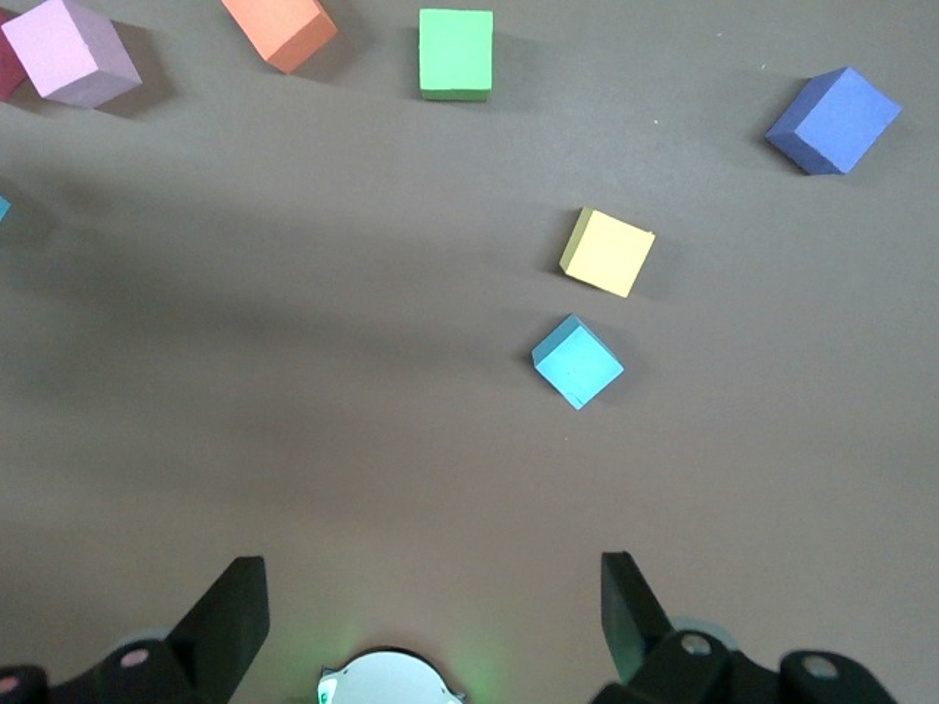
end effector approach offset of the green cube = 33 cm
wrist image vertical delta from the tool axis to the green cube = 28 cm up
